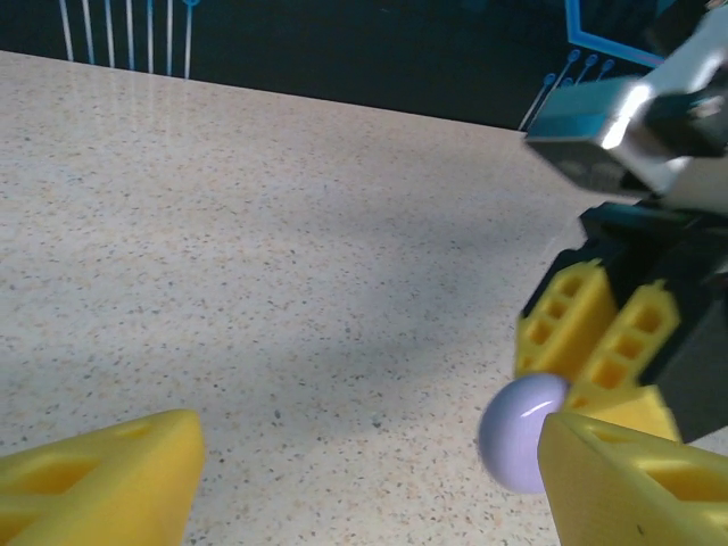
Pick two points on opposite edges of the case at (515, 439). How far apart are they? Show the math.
True size ≈ 4.4 cm
Edges: (504, 487), (531, 374)
Size in the image = sqrt((531 - 504)^2 + (487 - 374)^2) = 116 px
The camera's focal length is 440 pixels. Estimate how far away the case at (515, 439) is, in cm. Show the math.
Distance from the camera = focal length * true size / size in the image = 440 * 4.4 / 116 = 16.7 cm
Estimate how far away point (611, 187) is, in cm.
16.4
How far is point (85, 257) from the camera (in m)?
0.30
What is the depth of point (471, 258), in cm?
44.1
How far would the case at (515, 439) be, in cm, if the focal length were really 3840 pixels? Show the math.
Distance from the camera = focal length * true size / size in the image = 3840 * 4.4 / 116 = 145.7 cm
